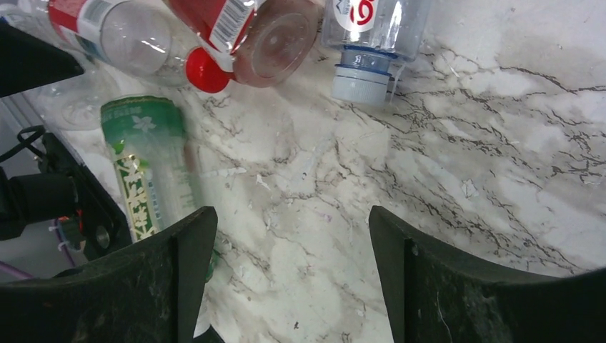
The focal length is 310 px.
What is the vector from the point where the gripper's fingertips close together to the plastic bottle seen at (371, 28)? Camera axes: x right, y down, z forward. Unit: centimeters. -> (3.9, -8.9, 0.0)
